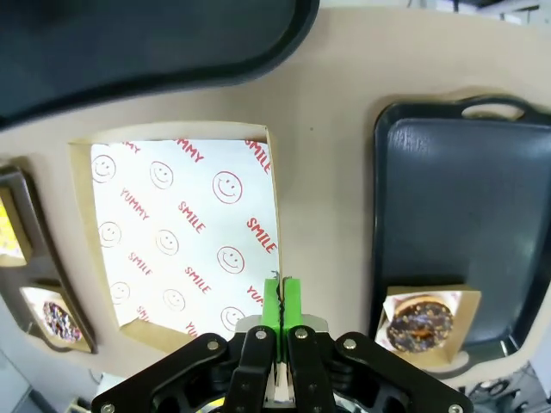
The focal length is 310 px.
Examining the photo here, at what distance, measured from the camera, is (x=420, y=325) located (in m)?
0.36

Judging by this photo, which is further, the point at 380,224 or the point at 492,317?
the point at 492,317

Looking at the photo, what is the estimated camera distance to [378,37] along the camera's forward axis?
0.27 m

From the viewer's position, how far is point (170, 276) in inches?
15.76

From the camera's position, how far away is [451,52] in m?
0.26

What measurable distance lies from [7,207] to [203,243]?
14.20 inches

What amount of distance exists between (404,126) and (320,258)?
0.602ft

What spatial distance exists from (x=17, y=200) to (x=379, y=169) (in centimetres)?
55.2

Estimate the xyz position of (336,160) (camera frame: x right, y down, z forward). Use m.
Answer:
(0.064, -0.056, 0.326)

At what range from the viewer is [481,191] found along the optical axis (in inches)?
12.25

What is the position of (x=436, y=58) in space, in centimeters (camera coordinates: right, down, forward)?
(16.8, -16.1, 26.8)

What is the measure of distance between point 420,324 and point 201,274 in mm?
293

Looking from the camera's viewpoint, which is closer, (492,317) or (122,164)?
(122,164)

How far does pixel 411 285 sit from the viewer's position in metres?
0.37

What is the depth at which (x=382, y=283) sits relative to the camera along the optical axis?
37.3 centimetres

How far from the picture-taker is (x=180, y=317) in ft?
1.42

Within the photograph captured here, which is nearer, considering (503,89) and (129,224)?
(503,89)

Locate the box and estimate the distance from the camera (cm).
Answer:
[185,233], 36.4 cm
